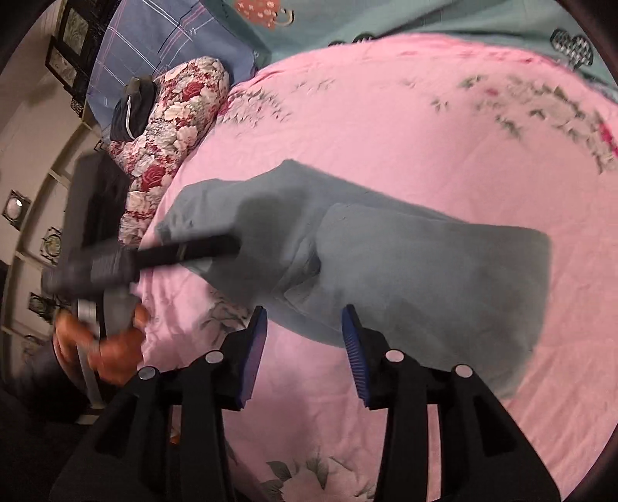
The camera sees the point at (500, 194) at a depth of 168 mm.
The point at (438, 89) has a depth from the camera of 254 mm.
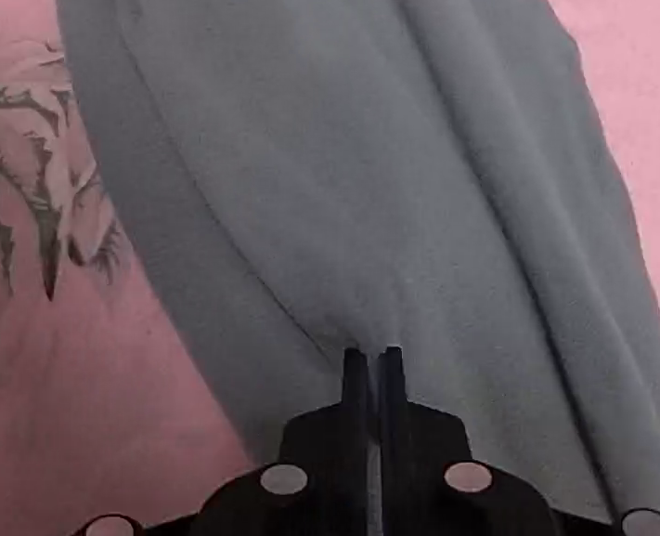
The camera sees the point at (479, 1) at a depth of 182 mm.
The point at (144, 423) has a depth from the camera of 125 mm.
